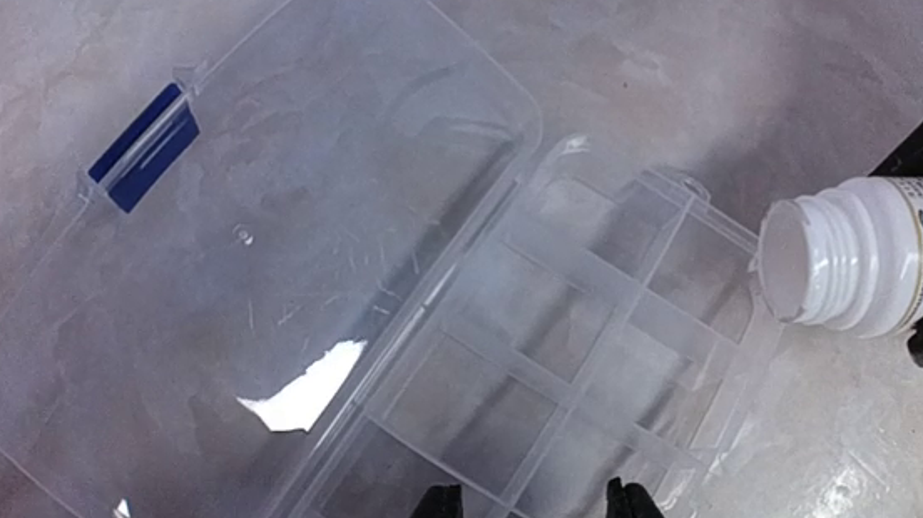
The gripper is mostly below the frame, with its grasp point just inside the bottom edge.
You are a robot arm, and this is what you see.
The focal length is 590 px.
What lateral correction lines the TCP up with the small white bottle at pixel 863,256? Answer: right: 0.060 m
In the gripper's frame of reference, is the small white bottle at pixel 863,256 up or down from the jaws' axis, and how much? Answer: up: 0.038 m
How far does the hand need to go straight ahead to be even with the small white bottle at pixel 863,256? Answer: approximately 0.021 m
